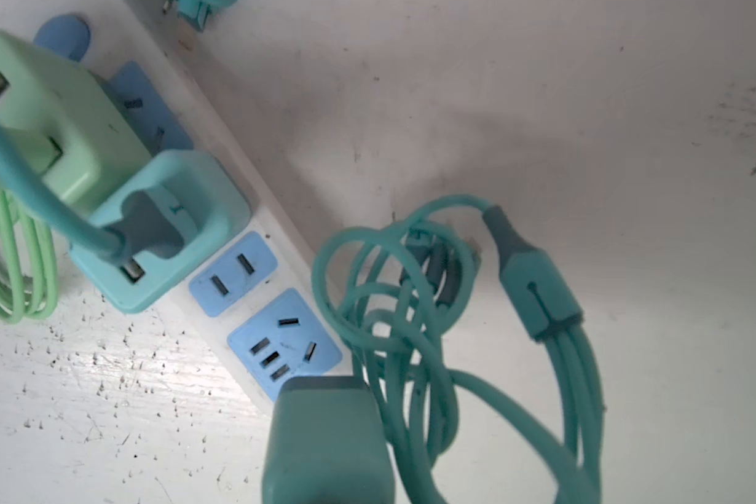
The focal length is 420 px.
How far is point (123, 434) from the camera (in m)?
0.203
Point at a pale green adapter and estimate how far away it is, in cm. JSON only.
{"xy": [47, 126], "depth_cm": 10.1}
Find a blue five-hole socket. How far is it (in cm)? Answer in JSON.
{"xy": [283, 345], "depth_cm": 16.1}
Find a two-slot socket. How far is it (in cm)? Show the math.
Position in the image: (233, 274)
Edge pixels: (198, 303), (268, 247)
Apparent size = √((268 - 198)² + (303 - 247)²) = 90 px
Actual size ≈ 3.3 cm
Depth = focal length × actual size / apparent size = 420 × 3.3 / 90 = 15.4 cm
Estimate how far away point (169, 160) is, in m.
0.102
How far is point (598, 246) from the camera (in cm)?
17.8
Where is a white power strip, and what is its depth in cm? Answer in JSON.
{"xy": [289, 236], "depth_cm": 15.4}
